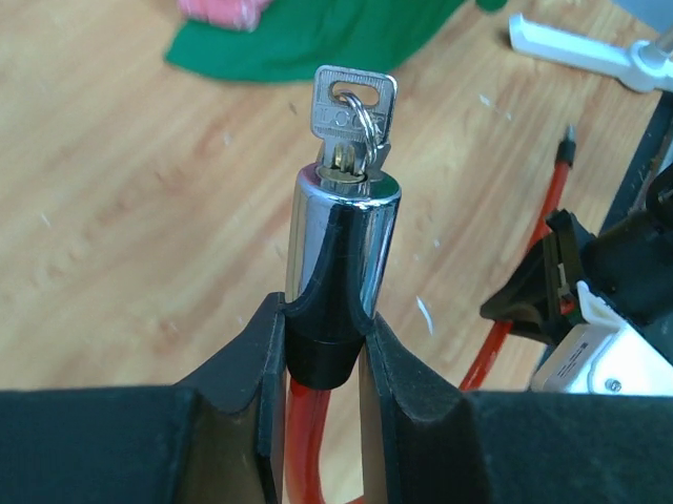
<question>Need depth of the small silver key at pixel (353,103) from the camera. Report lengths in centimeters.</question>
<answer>9.5cm</answer>
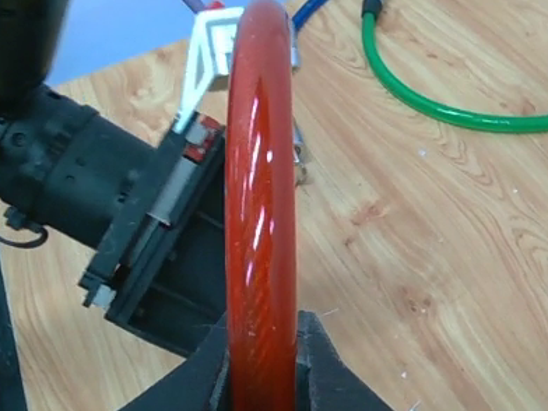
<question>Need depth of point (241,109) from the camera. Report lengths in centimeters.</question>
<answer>10.5cm</answer>
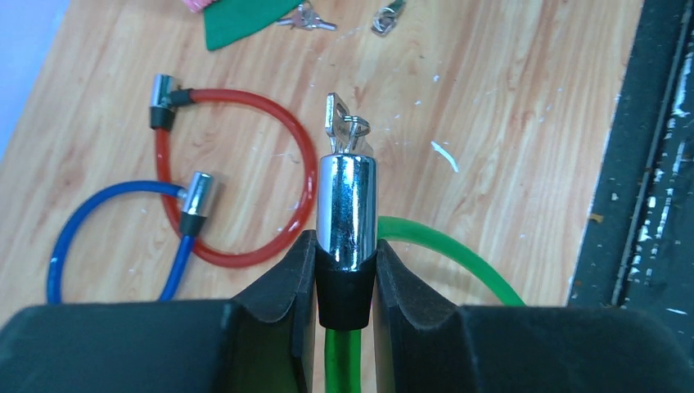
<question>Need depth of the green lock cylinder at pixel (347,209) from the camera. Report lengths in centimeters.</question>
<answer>11.4cm</answer>
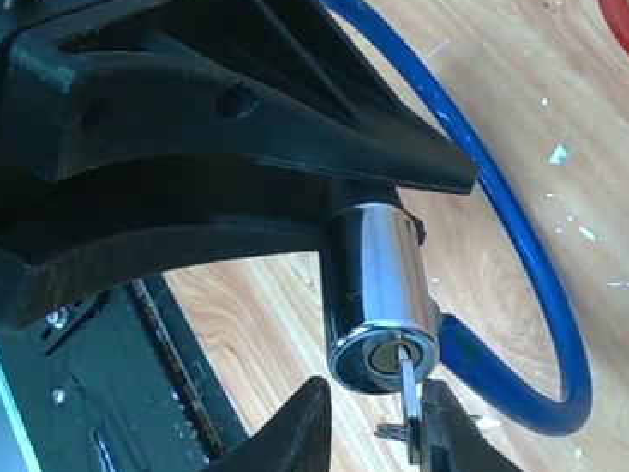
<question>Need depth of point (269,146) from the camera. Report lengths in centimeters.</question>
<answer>17.1cm</answer>
